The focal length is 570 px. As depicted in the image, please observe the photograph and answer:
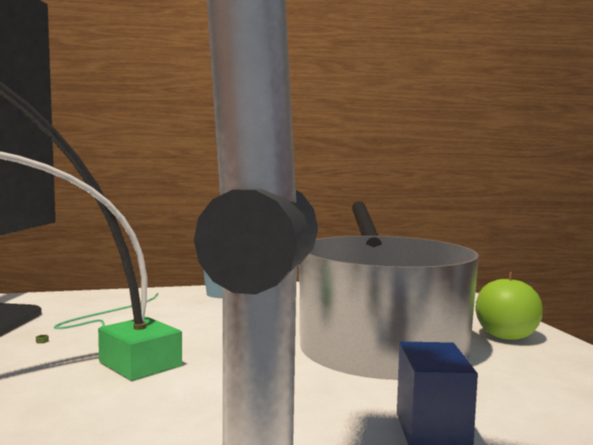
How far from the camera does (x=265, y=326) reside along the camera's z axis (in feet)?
1.020

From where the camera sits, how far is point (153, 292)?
886 millimetres

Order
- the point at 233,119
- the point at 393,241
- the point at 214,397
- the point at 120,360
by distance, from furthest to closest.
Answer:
the point at 393,241 > the point at 120,360 > the point at 214,397 > the point at 233,119

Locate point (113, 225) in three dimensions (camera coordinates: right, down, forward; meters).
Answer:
(-0.186, 0.003, 0.576)

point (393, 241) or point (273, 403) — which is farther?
point (393, 241)

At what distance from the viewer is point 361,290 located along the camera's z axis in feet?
1.836

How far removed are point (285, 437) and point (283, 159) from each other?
0.158 m

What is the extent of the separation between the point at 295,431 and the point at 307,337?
0.549ft

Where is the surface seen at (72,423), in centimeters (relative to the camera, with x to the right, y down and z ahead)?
(-18.4, 16.5, 46.5)

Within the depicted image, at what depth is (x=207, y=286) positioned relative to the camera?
86.6 centimetres

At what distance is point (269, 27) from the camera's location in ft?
0.968

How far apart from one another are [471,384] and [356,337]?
163 mm

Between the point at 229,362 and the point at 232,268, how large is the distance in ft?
0.191

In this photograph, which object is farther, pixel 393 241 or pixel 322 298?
pixel 393 241

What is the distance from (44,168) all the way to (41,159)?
39.5 cm

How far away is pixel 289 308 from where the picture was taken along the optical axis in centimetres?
31.8

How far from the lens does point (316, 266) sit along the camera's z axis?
1.940 feet

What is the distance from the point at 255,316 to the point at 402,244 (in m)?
0.458

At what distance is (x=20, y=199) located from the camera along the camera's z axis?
83.6 centimetres

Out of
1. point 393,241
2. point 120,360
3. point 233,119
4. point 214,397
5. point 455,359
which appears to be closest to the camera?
point 233,119

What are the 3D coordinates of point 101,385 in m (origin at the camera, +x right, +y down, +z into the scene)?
(-0.185, 0.155, 0.540)

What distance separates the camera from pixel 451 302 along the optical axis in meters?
0.570
